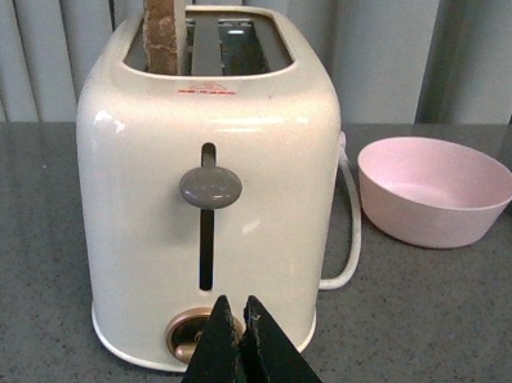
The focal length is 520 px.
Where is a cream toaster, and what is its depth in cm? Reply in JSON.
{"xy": [208, 165], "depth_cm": 21.1}
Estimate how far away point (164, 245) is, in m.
0.239
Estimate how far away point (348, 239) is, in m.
0.410
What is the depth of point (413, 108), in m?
0.607
